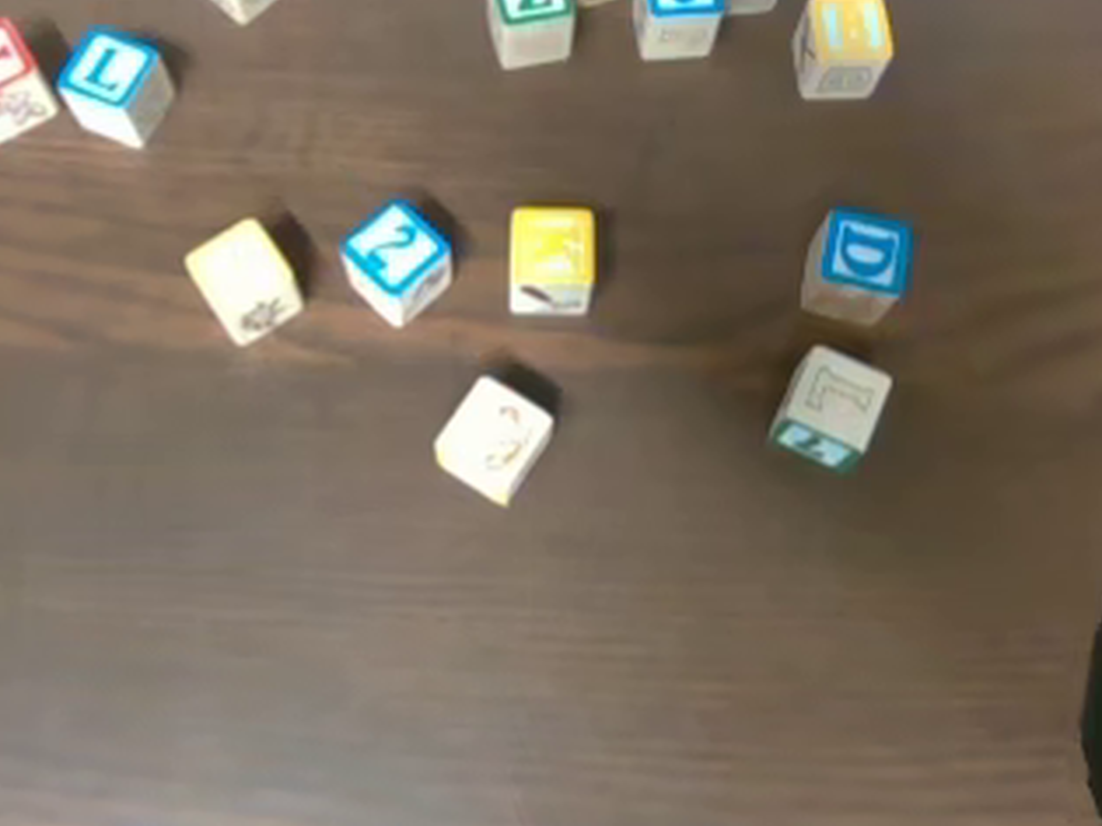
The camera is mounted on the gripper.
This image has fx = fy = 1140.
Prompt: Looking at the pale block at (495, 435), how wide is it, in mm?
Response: Somewhere near 33 millimetres.

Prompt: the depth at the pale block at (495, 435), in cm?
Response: It's roughly 39.2 centimetres from the lens.

